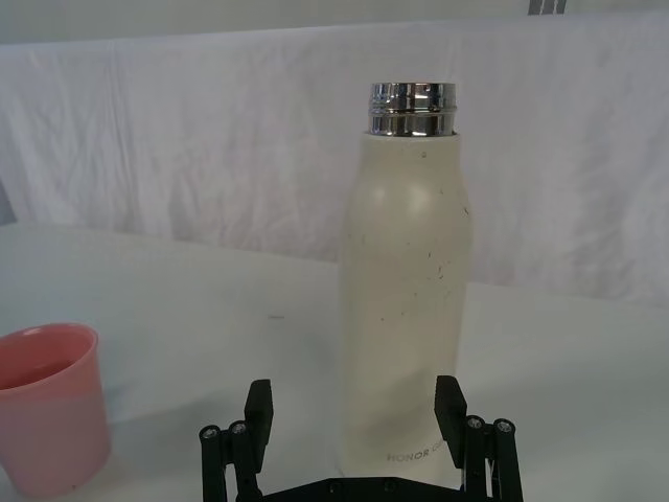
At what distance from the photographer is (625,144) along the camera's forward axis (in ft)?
1.540

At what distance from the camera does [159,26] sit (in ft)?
2.202

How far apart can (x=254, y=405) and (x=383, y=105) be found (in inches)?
5.53

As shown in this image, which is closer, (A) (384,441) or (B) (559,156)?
(A) (384,441)

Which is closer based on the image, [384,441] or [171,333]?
[384,441]

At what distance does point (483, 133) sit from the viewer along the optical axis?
0.514m

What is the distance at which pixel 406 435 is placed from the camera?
22.9 centimetres

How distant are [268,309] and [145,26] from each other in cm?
54.6

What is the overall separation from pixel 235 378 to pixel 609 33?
52.0cm

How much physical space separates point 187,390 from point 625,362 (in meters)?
0.378

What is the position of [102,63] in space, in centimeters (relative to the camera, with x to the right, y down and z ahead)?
(-38.5, -31.9, 66.9)

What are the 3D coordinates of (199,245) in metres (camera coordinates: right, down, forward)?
(-0.222, -0.020, 0.660)

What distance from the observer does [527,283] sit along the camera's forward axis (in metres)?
0.561

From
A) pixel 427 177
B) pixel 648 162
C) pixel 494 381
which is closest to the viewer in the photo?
pixel 427 177

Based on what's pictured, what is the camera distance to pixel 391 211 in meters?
0.191

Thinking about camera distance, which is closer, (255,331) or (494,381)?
(494,381)

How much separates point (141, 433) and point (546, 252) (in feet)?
1.641

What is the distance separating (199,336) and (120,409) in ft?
0.349

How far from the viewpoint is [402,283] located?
0.199 meters

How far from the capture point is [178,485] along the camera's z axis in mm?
250

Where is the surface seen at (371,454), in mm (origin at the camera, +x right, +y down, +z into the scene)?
(20, 115, 239)

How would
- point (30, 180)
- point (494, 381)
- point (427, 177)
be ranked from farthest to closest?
point (30, 180) > point (494, 381) > point (427, 177)

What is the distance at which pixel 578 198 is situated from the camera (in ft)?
1.653
